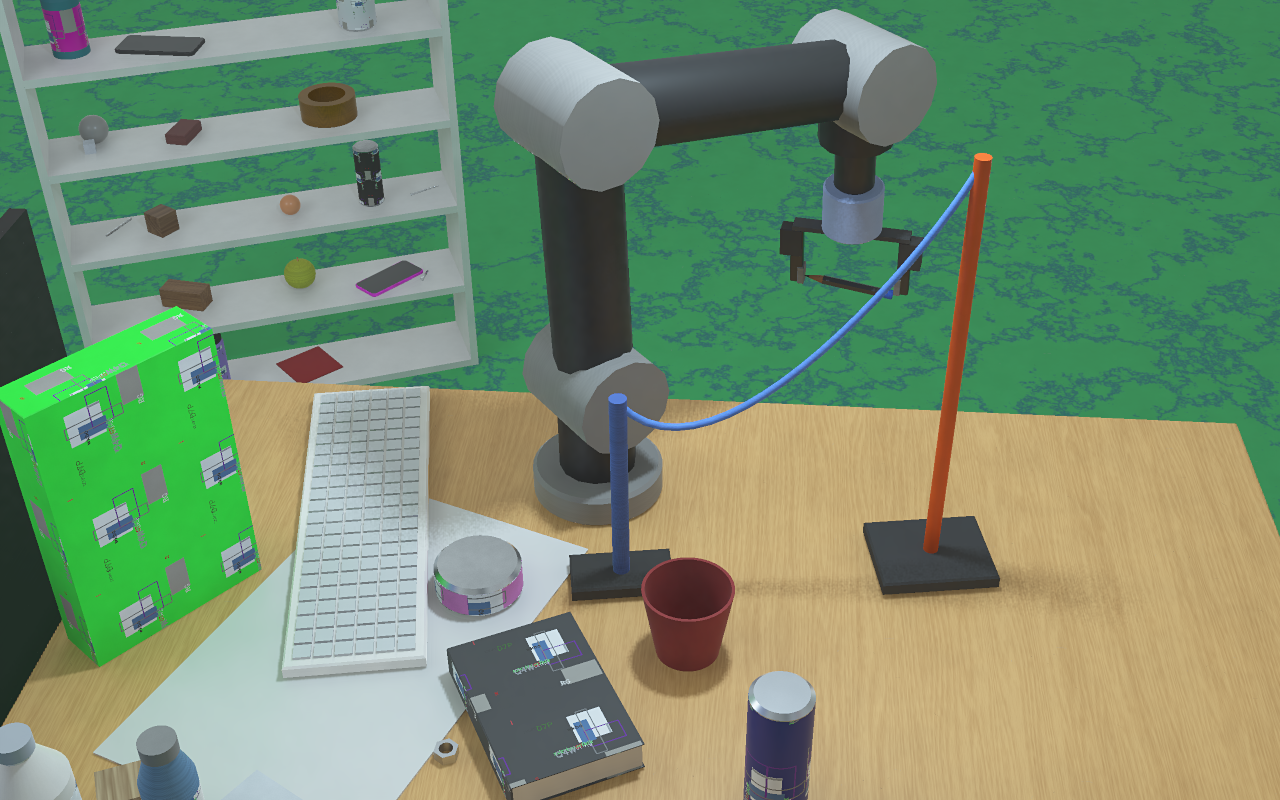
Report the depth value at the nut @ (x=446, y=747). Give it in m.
Estimated at 1.32m.
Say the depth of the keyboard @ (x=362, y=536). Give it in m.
1.53m or so.
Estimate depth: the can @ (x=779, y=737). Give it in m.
Depth: 1.18m.
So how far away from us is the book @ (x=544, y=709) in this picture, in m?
It's roughly 1.32m from the lens.
